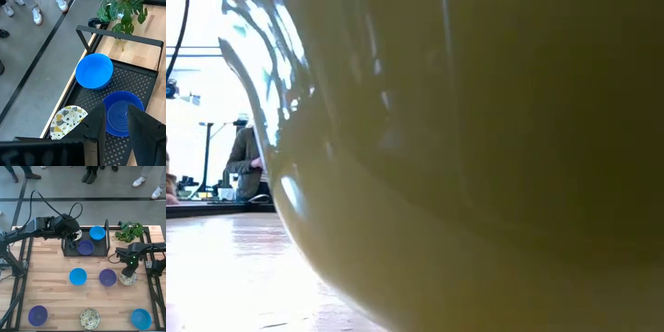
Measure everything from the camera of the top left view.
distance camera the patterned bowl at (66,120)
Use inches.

17.7 in.

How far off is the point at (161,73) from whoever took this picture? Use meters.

Looks like 0.424 m.

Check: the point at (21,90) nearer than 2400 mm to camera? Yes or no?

Yes

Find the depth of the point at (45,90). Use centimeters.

Depth: 162.0 cm.

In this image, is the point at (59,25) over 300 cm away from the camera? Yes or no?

No

